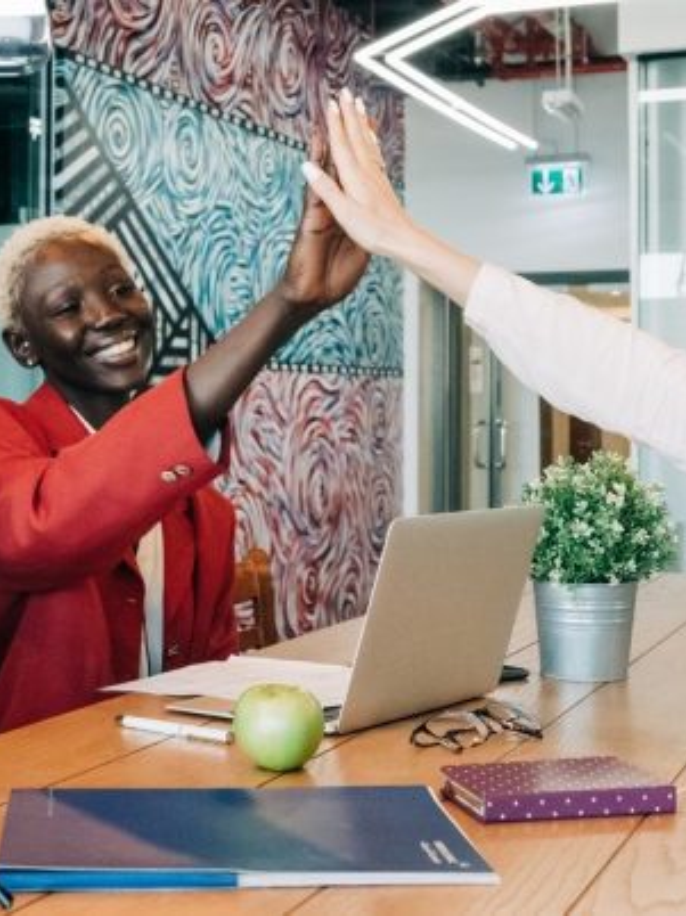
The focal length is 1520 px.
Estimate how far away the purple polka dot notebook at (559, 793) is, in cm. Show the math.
Endpoints: (442, 796), (673, 784)
Real span ≈ 21.6 cm
Span in the image = √((673 - 442)² + (796 - 784)²) = 231 px
Distance = focal length × real span / span in the image = 1520 × 21.6 / 231 = 142.1 cm
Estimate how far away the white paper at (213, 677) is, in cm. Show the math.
Endpoints: (105, 688), (345, 699)
Real span ≈ 33.0 cm
Span in the image = √((345 - 105)² + (699 - 688)²) = 240 px
Distance = focal length × real span / span in the image = 1520 × 33.0 / 240 = 209.0 cm
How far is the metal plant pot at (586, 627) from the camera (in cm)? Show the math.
Endpoints: (536, 633), (633, 633)
Real span ≈ 13.7 cm
Span in the image = 633 - 536 = 97 px
Distance = focal length × real span / span in the image = 1520 × 13.7 / 97 = 214.7 cm
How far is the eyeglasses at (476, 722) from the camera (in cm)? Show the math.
Endpoints: (408, 739), (536, 717)
Real span ≈ 15.0 cm
Span in the image = √((536 - 408)² + (739 - 717)²) = 130 px
Distance = focal length × real span / span in the image = 1520 × 15.0 / 130 = 175.4 cm
